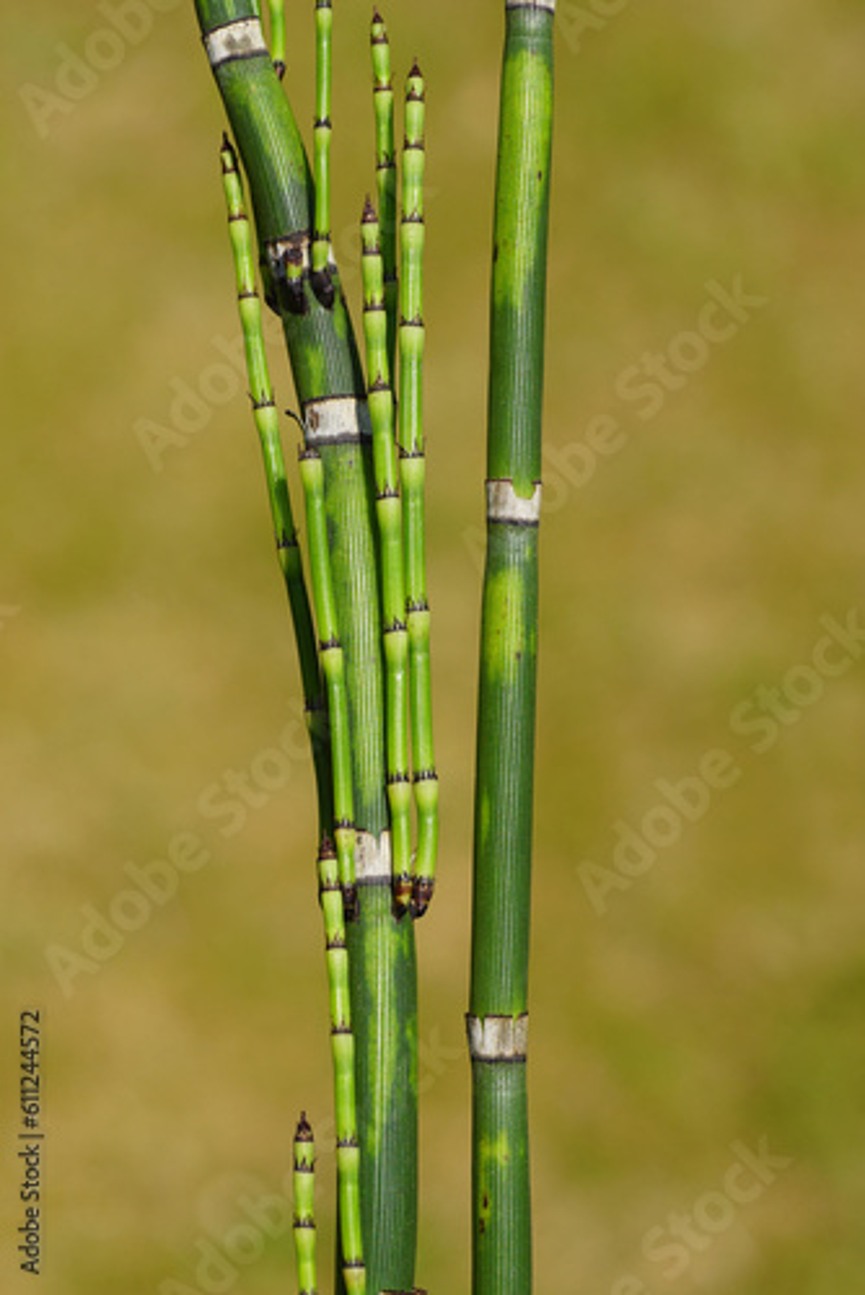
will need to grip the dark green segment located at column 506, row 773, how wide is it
8 mm
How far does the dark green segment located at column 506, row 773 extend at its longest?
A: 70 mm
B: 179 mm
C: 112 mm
A
